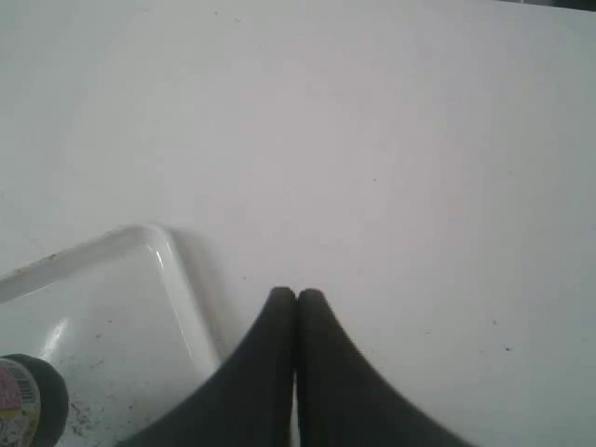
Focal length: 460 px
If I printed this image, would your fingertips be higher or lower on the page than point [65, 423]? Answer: Higher
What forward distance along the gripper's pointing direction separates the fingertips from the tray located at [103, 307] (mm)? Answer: Approx. 190 millimeters
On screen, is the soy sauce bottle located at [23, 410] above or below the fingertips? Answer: Below
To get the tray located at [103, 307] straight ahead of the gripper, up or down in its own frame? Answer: Down
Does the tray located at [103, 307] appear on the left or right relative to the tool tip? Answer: Left
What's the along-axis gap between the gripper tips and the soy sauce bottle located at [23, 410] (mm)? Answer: Approx. 79 millimeters
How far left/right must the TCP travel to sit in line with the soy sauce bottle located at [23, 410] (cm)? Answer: 13.3 centimeters to the left
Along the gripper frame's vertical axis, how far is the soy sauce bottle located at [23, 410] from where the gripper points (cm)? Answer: 10.3 centimeters down
